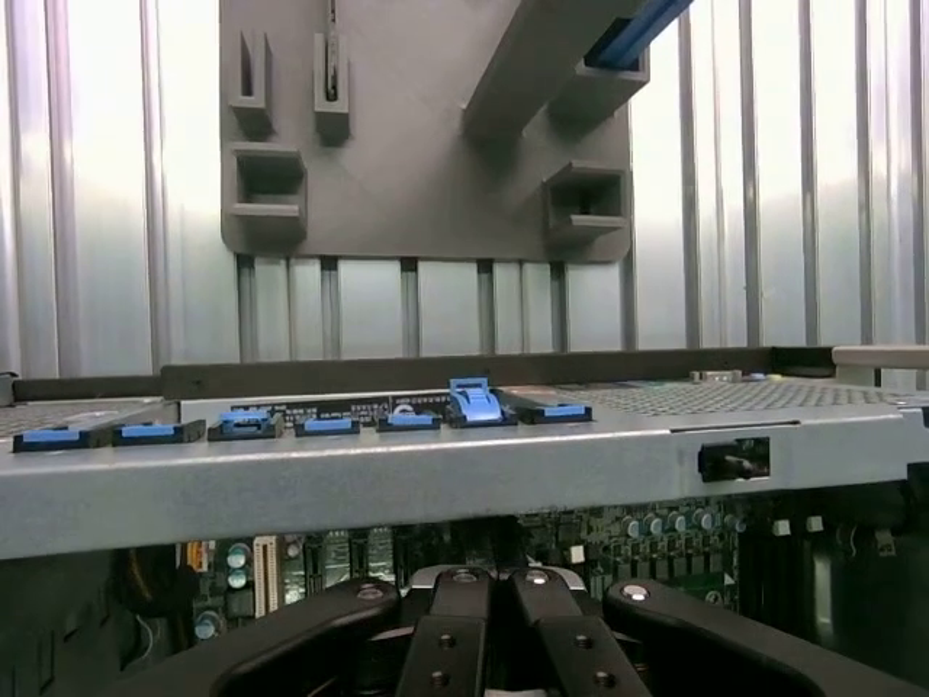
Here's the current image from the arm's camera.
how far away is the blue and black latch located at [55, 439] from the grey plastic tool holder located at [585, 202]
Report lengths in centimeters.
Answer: 25.2 centimetres.
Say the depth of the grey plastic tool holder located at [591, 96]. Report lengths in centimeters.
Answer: 29.2 centimetres.
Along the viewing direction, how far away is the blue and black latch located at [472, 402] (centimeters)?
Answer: 15.9 centimetres.
